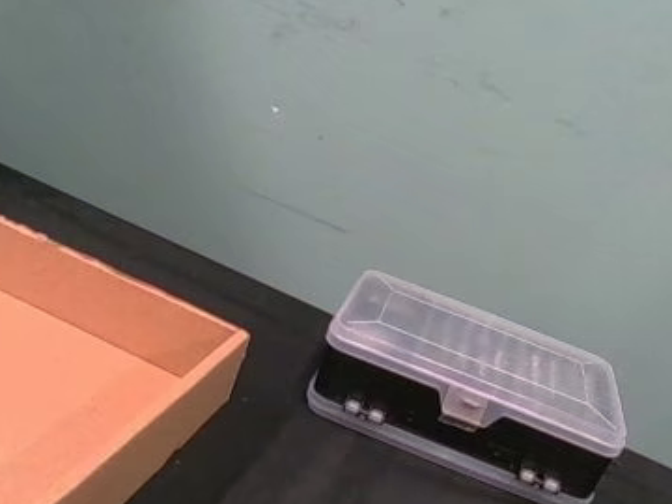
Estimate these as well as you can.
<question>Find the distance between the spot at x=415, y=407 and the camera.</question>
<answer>Somewhere near 0.360 metres.</answer>
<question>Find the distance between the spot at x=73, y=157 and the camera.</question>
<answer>Somewhere near 0.841 metres.</answer>
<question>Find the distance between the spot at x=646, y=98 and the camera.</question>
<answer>Somewhere near 0.618 metres.</answer>
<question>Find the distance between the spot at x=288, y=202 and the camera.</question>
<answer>Somewhere near 0.761 metres.</answer>
